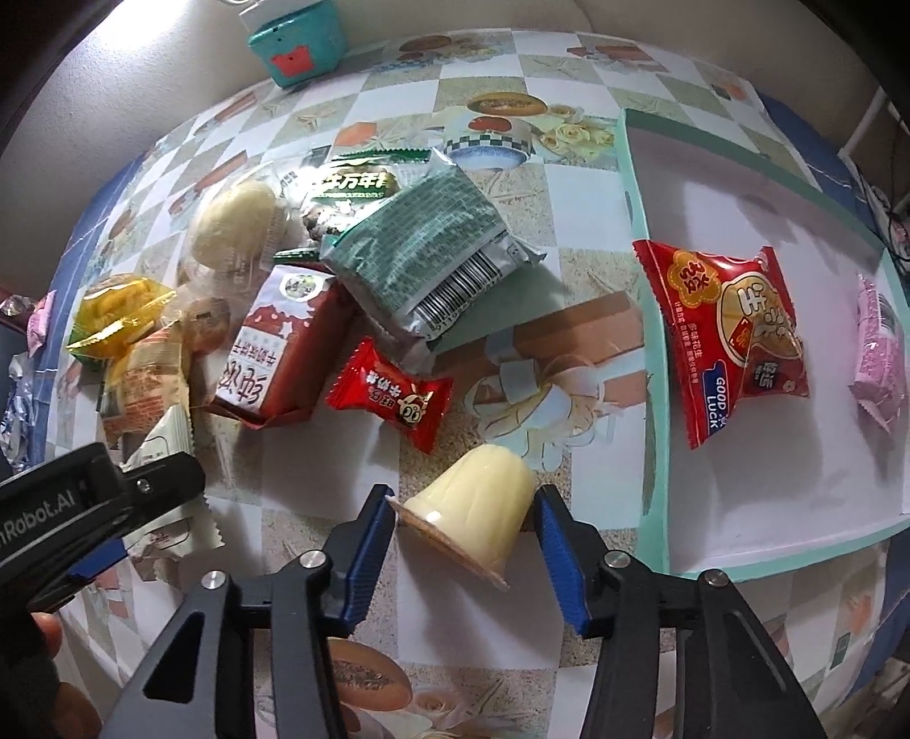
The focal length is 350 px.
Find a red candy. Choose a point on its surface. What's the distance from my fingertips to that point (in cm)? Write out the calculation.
Where the fingertips would meet: at (464, 496), depth ≈ 12.9 cm
Red candy: at (393, 391), depth ≈ 12.2 cm
Ahead = object depth - fingertip depth = 12.2 - 12.9 = -0.7 cm
Right of the fingertips ≈ -2.5 cm
Down from the fingertips ≈ -4.0 cm
Straight-line distance = sqrt(ahead^2 + right^2 + down^2) = sqrt((-0.7)^2 + (-2.5)^2 + (-4.0)^2) = 4.8 cm
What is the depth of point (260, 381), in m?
0.120
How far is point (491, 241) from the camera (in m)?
0.119
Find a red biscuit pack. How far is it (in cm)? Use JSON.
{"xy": [273, 353], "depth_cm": 12.2}
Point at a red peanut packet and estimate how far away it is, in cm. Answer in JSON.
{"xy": [733, 336], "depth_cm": 9.0}
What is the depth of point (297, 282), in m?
0.128
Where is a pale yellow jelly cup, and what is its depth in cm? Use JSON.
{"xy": [471, 511], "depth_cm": 9.6}
